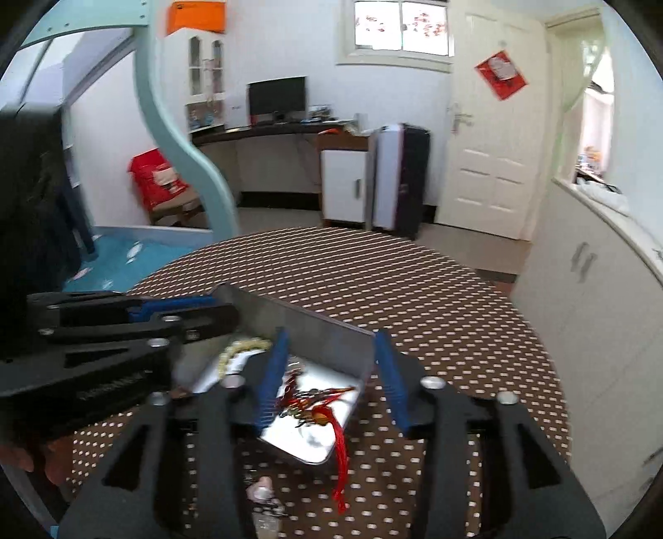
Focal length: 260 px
### What is the true 3D distance from the spot at pixel x=461, y=239 to the spot at pixel x=212, y=226 (cm)?
178 centimeters

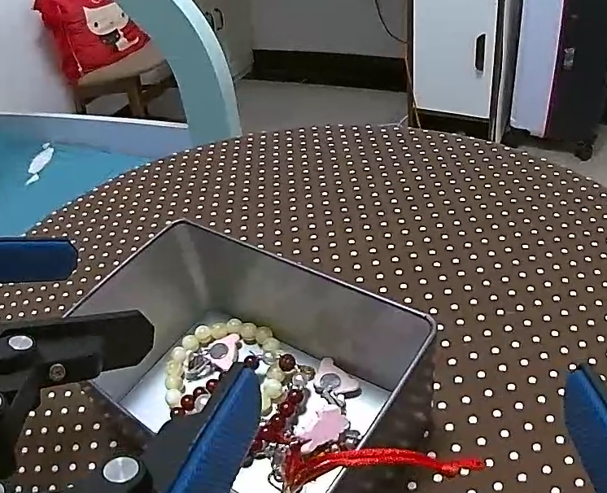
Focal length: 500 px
### What is the true 3D distance from the spot at pixel x=267, y=476 to the spot at pixel x=36, y=355 (cm)?
13 centimeters

